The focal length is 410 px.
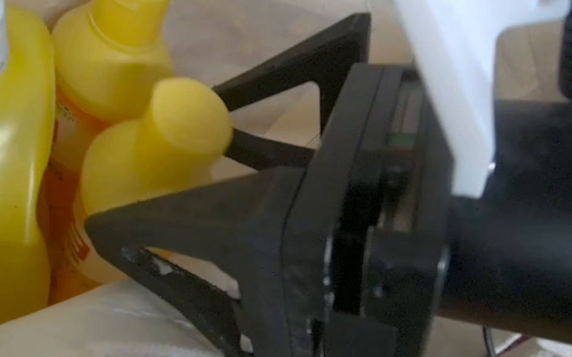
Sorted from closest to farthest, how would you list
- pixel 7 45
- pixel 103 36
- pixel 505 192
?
pixel 505 192 < pixel 7 45 < pixel 103 36

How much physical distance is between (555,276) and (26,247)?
0.509 feet

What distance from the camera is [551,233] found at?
0.093 m

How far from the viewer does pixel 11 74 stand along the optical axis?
0.126m

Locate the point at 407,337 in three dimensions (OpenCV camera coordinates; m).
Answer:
(0.024, 0.030, 0.082)

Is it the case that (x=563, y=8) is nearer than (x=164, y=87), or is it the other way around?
(x=563, y=8)

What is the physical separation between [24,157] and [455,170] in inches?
4.95

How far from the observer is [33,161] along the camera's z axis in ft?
0.427

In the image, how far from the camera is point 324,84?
0.496 feet

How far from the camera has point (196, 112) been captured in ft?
0.437

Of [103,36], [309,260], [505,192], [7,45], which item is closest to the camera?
[309,260]

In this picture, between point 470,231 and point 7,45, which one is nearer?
point 470,231

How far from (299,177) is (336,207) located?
0.014m

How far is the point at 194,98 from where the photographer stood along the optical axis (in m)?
0.135

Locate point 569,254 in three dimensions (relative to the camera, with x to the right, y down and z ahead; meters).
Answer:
(0.059, 0.016, 0.092)

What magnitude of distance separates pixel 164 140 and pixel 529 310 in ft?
0.340

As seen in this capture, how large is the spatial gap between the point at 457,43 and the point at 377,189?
0.028m

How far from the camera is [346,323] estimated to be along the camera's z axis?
85 mm

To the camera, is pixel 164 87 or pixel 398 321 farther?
pixel 164 87

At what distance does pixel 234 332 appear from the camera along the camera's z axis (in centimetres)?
11.2

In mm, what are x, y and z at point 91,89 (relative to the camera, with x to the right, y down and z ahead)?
(-80, -34, 166)

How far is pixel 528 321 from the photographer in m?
0.100
